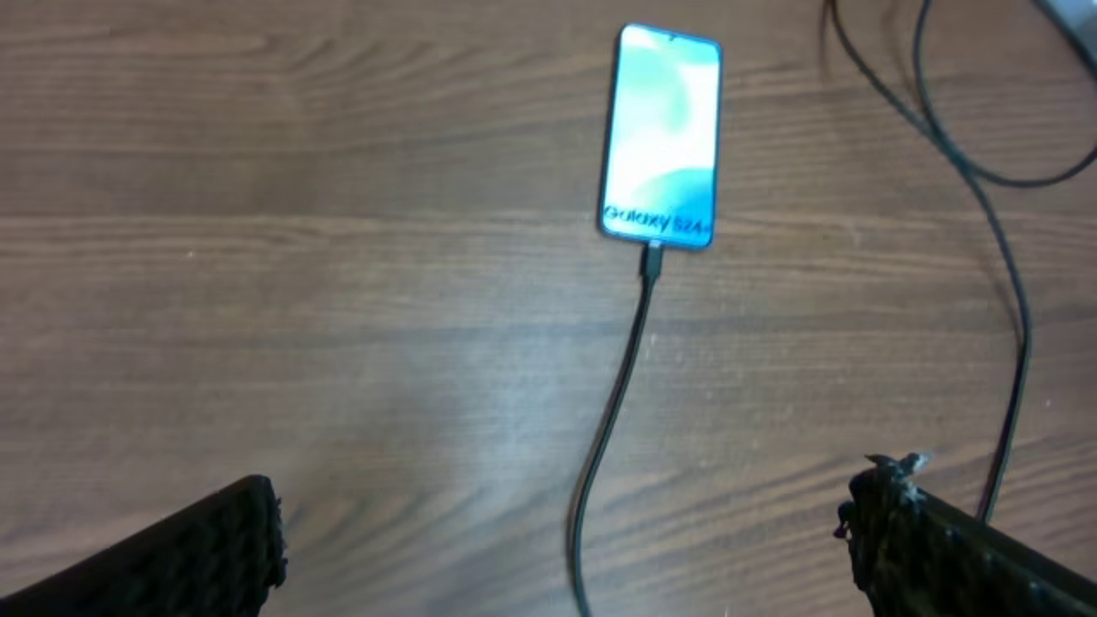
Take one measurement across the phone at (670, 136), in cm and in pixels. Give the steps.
Actual span ≈ 7.6 cm
Edges: (608, 130), (717, 142)
Span in pixels = √((717 - 608)² + (142 - 130)²) = 110 px
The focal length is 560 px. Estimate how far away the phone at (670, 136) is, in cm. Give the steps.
Depth = focal length × actual span / span in pixels = 560 × 7.6 / 110 = 38.7 cm
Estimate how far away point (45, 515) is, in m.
0.273
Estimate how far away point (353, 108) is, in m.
0.349
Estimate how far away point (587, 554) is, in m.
0.312
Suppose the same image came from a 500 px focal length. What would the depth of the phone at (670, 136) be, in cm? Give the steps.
Depth = focal length × actual span / span in pixels = 500 × 7.6 / 110 = 34.5 cm
